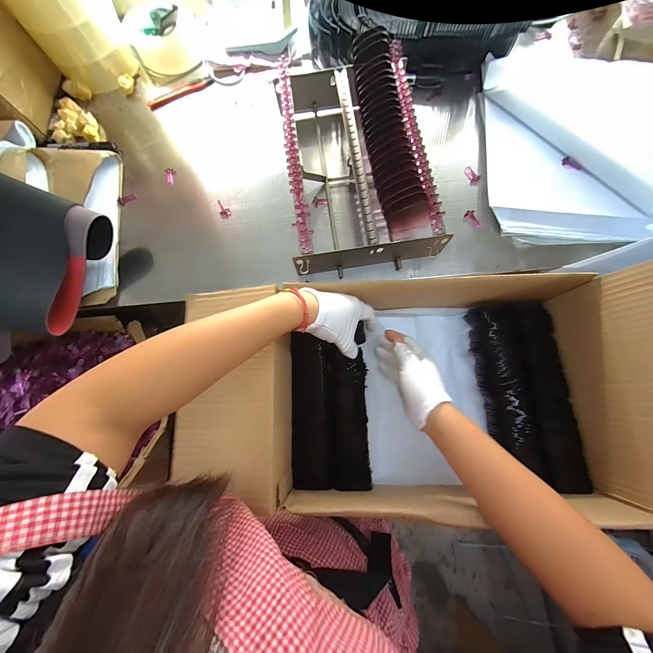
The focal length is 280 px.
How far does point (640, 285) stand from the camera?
316 millimetres

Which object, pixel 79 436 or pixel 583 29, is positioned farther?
pixel 583 29

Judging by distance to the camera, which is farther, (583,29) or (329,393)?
(583,29)

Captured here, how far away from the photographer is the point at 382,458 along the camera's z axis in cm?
41.6

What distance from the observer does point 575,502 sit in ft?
1.147

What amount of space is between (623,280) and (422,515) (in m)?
0.363

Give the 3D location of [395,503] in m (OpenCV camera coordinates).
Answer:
(0.081, 0.209, 0.329)

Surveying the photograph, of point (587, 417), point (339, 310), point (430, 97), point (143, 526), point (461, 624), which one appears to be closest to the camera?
point (143, 526)

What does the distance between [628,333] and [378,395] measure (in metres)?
0.314

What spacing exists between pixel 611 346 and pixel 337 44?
0.622 meters

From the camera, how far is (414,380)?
332 millimetres

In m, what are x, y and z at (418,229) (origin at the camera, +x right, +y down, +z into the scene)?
(0.120, -0.126, 0.362)

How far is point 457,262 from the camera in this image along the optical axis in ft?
1.358

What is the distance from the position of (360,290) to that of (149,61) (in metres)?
0.603

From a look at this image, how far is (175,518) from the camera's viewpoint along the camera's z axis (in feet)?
0.673

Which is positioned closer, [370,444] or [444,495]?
[444,495]

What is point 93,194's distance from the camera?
447 mm

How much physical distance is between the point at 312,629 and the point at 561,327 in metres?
0.463

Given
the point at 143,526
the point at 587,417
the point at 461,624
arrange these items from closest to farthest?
the point at 143,526 < the point at 587,417 < the point at 461,624

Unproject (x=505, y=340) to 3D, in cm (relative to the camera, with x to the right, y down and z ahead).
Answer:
(28.7, 2.2, 44.7)

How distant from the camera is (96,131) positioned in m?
0.488

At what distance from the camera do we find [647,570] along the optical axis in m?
0.982

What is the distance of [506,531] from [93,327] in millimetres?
634
